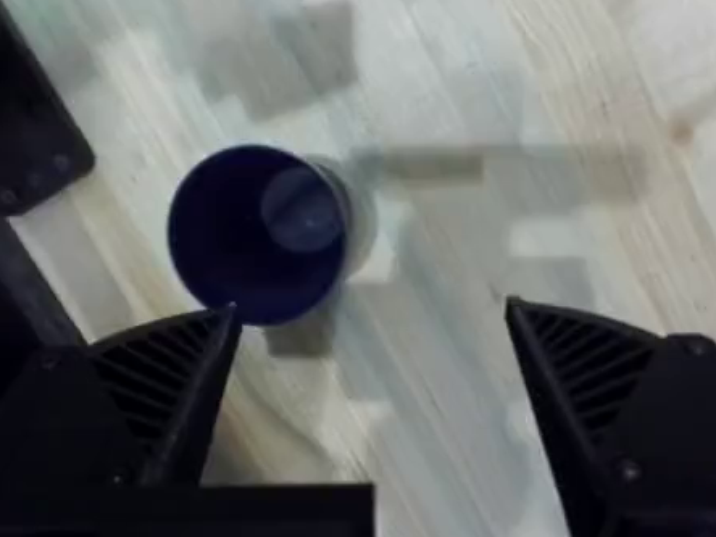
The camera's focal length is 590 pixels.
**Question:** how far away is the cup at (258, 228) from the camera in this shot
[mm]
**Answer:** Approx. 340 mm.

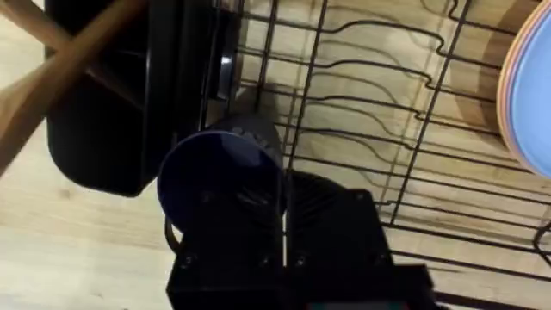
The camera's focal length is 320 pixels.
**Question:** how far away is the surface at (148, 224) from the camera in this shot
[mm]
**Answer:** Approx. 333 mm.

